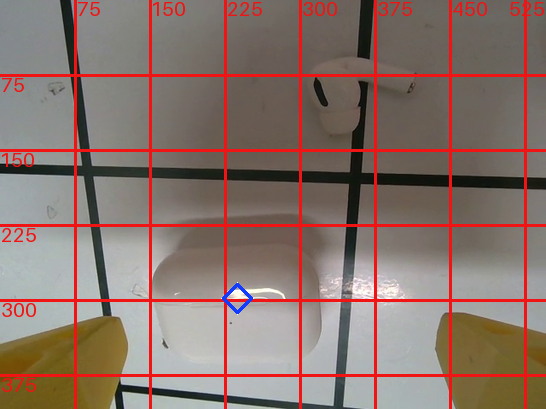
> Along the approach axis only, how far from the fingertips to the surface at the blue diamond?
2.0 centimetres
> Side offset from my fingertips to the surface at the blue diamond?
left by 1.4 centimetres
